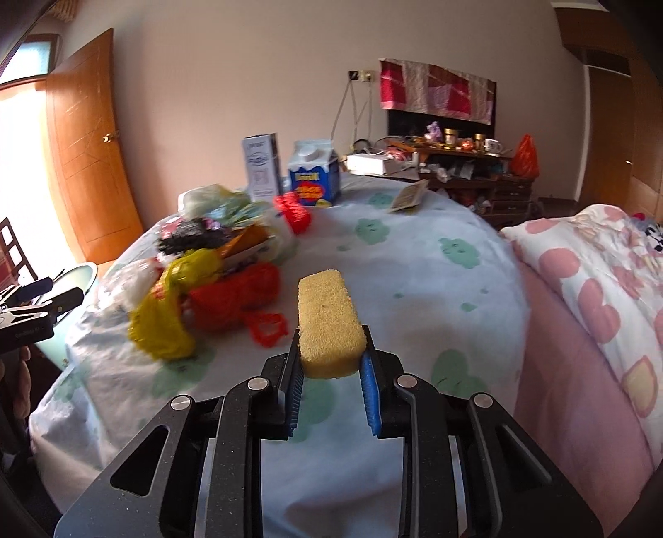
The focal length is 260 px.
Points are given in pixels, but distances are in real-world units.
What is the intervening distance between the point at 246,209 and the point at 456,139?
1661 millimetres

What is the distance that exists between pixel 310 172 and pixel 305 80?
57.51 inches

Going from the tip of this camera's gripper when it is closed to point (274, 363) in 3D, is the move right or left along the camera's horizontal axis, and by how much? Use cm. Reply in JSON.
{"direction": "left", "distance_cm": 2.1}

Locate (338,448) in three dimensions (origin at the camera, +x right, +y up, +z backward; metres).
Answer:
(0.006, -0.095, -0.113)

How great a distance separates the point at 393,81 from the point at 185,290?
169.7 cm

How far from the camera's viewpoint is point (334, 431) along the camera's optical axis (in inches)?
4.81

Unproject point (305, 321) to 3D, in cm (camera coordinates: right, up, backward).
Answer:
(-1.0, -2.3, -11.5)

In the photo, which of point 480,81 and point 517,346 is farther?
point 480,81

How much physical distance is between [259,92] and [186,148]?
64.0cm

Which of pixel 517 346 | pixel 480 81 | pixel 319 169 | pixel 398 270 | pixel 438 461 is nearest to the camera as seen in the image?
pixel 438 461

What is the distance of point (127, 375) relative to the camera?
148mm

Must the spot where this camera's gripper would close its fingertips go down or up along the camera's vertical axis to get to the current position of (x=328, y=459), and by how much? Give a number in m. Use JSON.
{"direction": "down", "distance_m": 0.062}

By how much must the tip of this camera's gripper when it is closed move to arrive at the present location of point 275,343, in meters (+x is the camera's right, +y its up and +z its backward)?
(-0.041, -0.018, -0.057)

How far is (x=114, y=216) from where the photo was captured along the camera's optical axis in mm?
1458

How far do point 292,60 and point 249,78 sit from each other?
31.3cm

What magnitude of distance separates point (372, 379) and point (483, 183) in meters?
1.840

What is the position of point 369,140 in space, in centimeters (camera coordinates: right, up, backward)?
(29.0, 92.9, -163.2)

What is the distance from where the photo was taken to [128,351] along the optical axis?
171mm

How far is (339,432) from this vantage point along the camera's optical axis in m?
0.122

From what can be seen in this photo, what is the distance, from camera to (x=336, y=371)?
96mm

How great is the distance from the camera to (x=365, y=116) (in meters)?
1.530

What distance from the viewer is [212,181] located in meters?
1.648

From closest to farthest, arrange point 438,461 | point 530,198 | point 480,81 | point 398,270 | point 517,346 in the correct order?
point 438,461 < point 517,346 < point 398,270 < point 480,81 < point 530,198

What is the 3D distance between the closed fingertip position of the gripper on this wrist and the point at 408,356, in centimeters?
6.9

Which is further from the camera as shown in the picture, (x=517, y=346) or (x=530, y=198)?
(x=530, y=198)

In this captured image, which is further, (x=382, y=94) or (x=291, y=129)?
(x=291, y=129)

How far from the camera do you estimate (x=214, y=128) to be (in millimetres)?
1432
